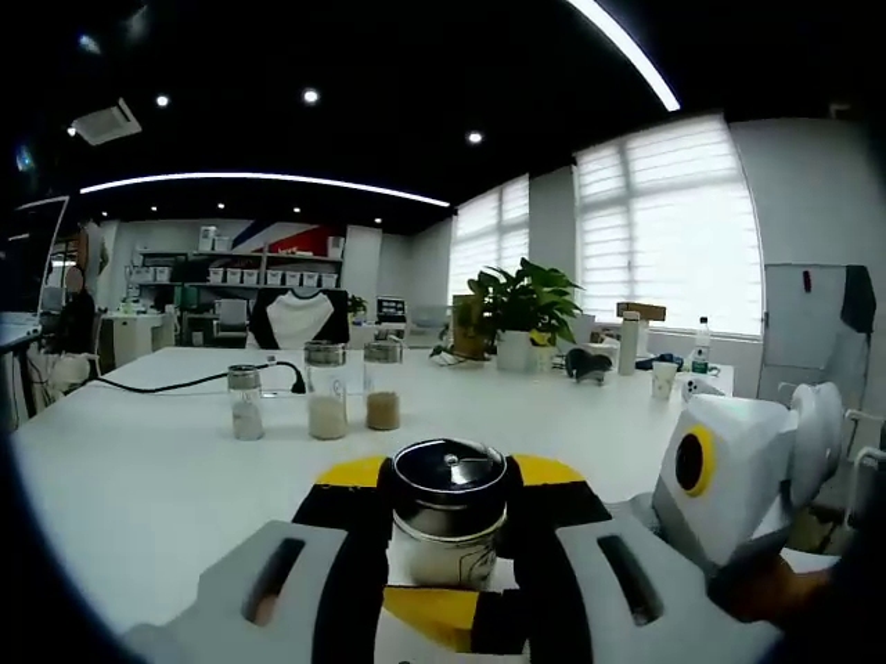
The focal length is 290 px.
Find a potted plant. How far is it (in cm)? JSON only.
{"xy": [528, 300], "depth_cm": 85.1}
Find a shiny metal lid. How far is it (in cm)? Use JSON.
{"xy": [244, 376], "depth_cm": 27.5}
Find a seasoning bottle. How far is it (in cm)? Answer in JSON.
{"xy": [324, 358], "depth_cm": 32.2}
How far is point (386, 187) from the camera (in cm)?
347.4
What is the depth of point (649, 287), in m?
1.870
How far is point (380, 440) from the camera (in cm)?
35.0
